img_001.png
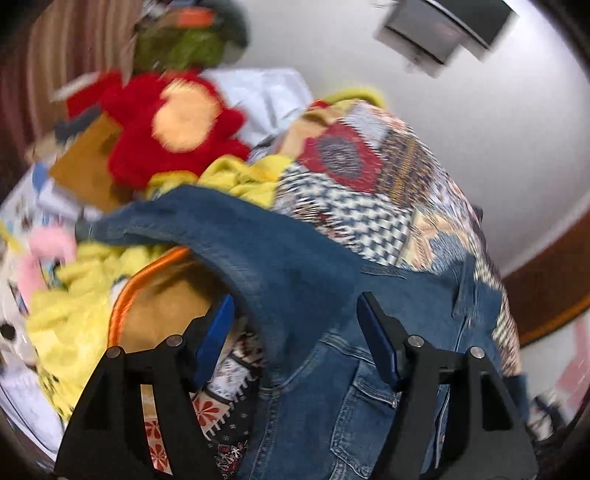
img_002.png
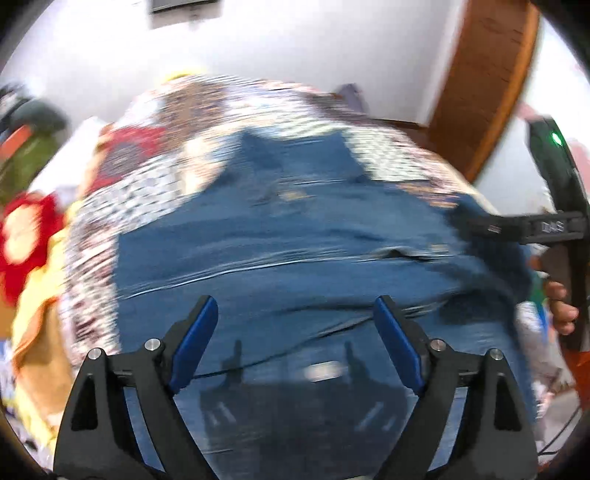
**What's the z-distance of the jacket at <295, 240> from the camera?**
around 25.8 cm

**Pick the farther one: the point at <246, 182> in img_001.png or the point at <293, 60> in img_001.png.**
the point at <293, 60> in img_001.png

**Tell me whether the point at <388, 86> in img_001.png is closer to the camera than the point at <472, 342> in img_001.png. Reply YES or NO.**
NO

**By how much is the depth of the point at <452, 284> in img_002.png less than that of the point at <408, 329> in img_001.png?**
5.7 cm

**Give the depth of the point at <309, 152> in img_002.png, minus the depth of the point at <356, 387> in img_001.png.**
9.7 cm

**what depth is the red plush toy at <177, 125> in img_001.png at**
around 30.8 cm

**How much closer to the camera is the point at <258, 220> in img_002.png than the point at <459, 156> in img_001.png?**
90.5 cm

